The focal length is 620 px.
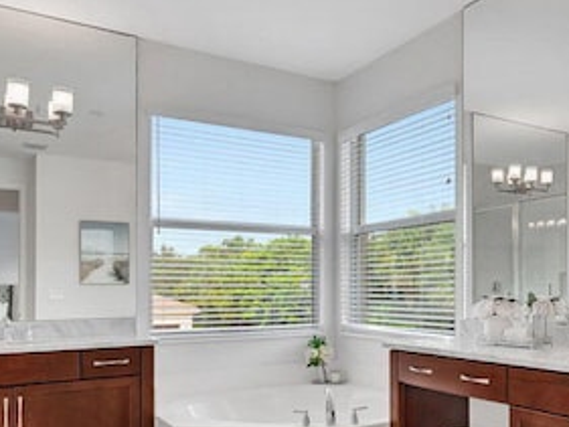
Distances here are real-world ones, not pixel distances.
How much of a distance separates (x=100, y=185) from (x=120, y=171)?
6.0 inches

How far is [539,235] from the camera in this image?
9.58 ft

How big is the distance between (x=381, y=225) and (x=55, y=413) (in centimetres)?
227

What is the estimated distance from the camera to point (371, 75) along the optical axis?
4.38 metres

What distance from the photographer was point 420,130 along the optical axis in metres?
3.91

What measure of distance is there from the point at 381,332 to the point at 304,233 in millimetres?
1005

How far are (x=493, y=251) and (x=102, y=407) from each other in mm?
2330

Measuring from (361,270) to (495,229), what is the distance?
4.60 feet

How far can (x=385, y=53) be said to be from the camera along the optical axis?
420 cm

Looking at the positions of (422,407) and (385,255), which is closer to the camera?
(422,407)

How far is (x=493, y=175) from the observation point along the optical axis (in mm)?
3249

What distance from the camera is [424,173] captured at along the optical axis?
3.85m

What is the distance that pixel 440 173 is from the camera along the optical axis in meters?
3.69

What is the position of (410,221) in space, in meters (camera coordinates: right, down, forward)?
(0.82, 0.05, 3.92)

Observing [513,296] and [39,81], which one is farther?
[39,81]

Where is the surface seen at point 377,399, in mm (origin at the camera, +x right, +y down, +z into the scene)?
(608, 1217, 3866)

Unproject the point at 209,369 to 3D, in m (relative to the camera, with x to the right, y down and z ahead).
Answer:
(-0.49, 1.06, 4.17)

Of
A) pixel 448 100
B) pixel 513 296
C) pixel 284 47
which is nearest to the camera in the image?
pixel 513 296

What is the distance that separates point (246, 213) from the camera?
452cm

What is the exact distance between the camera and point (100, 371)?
3560 millimetres

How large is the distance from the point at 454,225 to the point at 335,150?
4.95ft

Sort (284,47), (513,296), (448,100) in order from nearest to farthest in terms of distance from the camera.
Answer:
(513,296), (448,100), (284,47)
